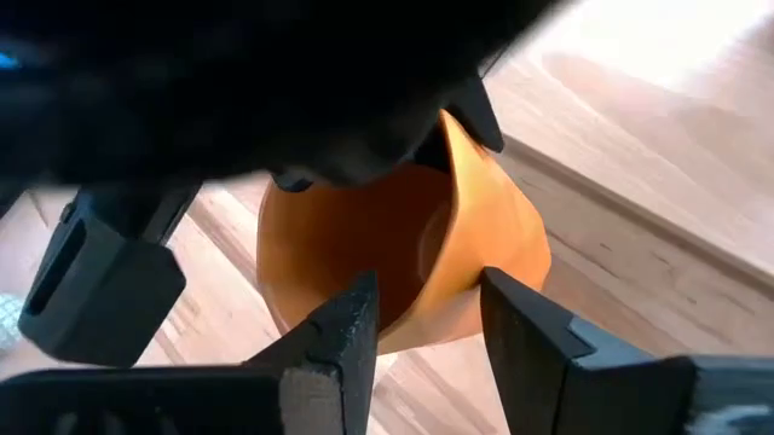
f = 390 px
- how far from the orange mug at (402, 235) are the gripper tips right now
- ~0.058 m
